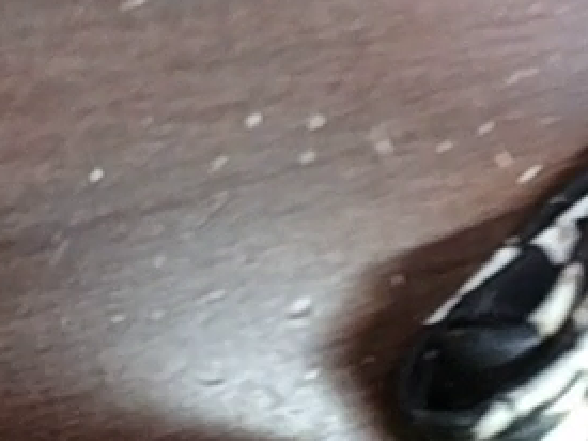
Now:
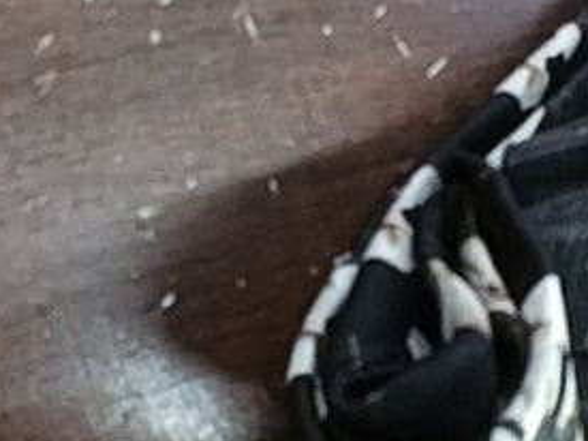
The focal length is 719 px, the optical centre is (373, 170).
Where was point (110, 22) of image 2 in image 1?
[271, 145]
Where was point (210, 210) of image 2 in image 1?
[348, 301]
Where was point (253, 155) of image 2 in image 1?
[384, 253]
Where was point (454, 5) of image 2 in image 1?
[545, 118]
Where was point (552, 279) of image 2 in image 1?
moved
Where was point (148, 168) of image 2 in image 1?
[301, 267]
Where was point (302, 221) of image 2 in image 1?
[418, 308]
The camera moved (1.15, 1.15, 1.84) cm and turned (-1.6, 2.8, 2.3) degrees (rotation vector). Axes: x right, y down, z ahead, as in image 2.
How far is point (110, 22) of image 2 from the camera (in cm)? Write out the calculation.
Match in image 1: (271, 145)
Lens distortion: too large to triangulate
Depth by eye ≈ 7.7 cm
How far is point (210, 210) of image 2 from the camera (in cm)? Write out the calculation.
Match in image 1: (348, 301)
Lens distortion: small
Without the rotation = (348, 301) rotated by (1.6, -2.8, -2.3) degrees = (318, 282)
Shift in x = 318 − 210 = 108 px
Pixels from centre = 318 − 373 = -55 px
Depth = (focal length × move right − pixels from centre × move ahead) / shift = (719 × 1.15 − (-55) × 1.84) / 108 = (826.85 − (-101.2)) / 108 = 928.05 / 108 = 8.6 cm
